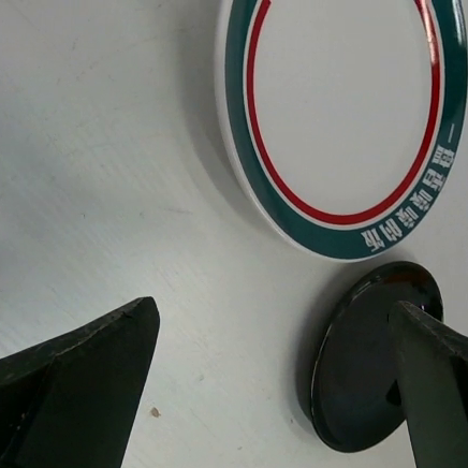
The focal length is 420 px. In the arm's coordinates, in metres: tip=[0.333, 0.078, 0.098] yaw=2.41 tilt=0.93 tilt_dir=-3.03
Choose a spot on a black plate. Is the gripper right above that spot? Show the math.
Black plate: at (356, 412)
Spot straight below the gripper: (168, 265)
Gap right in the image ≈ 0.140 m
Gap up in the image ≈ -0.139 m
Image right, in the arm's axes = (cos(yaw), sin(yaw)) = (cos(2.41), sin(2.41)) = (-0.744, 0.668)
Image up, in the arm's axes = (-sin(yaw), cos(yaw)) = (-0.668, -0.744)
Move = gap right × image right + gap up × image up = 0.140 × (-0.744, 0.668) + (-0.139) × (-0.668, -0.744) = (-0.011, 0.197) m
Target = tip + move = (0.333, 0.078) + (-0.011, 0.197) = (0.322, 0.275) m
Distance to move = √((-0.011)² + 0.197²) = 0.197 m
Lined up (within 0.02 m)? 0.197 ≥ 0.02, so no
